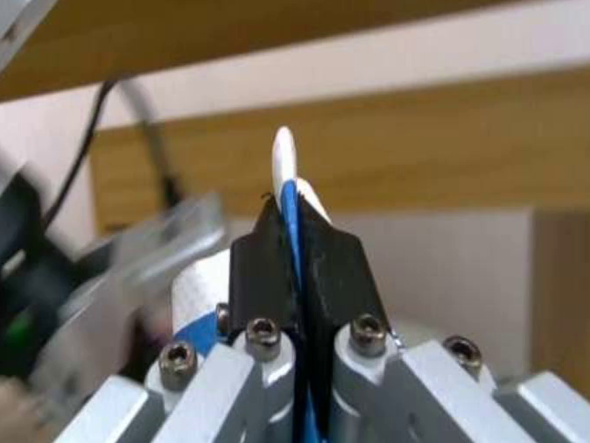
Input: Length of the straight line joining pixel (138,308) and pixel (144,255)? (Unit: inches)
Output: approx. 0.6 in
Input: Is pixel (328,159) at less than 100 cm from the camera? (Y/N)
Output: Y
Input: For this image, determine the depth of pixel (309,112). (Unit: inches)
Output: approx. 16.3 in
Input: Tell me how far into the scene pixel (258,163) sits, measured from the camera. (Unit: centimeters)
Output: approx. 43.8 cm
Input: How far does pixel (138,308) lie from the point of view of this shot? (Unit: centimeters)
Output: approx. 16.6 cm
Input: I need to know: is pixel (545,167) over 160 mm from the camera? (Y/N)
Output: Y
